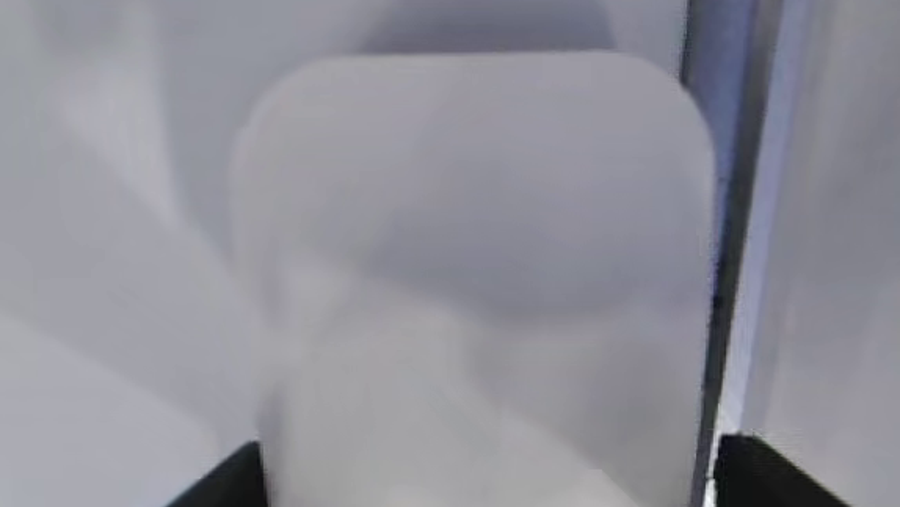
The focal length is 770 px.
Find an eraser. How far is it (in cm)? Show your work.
Position in the image: (479, 371)
Opposite edges: (270, 390), (700, 390)
Size in pixels = 700 - 270 = 430 px
Physical size: about 6.4 cm
Depth = focal length * physical size / size in pixels = 770 * 6.4 / 430 = 11.5 cm
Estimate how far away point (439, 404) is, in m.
0.113
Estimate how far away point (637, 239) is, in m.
0.110
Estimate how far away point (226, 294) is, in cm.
14.3
